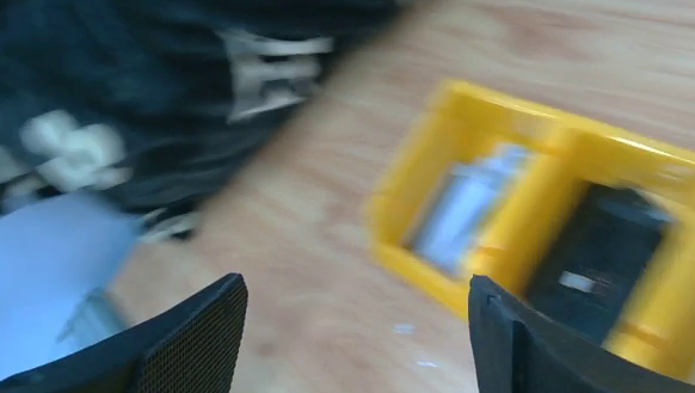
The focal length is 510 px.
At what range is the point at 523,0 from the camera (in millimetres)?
556

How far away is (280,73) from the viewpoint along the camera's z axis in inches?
23.56

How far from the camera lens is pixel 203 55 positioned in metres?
0.545

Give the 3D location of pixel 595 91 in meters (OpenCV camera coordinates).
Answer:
(0.229, -0.097, 0.465)

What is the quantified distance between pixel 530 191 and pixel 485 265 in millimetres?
65

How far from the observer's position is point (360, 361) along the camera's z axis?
493 millimetres

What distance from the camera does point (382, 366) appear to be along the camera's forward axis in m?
0.477

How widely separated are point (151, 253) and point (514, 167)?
0.546 m

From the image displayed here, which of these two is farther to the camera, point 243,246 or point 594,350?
point 243,246

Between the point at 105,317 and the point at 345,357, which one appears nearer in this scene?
the point at 345,357

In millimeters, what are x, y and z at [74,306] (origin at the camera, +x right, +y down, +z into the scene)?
(-426, 173, 818)

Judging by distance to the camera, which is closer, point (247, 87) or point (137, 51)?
point (137, 51)

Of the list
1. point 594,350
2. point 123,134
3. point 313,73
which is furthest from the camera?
point 313,73

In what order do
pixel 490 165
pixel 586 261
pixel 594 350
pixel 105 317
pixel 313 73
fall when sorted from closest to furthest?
pixel 594 350, pixel 586 261, pixel 490 165, pixel 313 73, pixel 105 317

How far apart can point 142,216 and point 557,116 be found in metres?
0.567

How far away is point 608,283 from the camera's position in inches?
14.73

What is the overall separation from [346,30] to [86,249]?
0.519 m

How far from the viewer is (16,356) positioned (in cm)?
78.5

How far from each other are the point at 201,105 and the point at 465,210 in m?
0.305

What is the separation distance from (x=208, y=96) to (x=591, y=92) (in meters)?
0.388

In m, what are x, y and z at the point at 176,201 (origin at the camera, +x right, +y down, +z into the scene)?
(-0.226, 0.007, 0.695)

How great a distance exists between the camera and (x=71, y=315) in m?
0.819

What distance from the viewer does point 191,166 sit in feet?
2.054
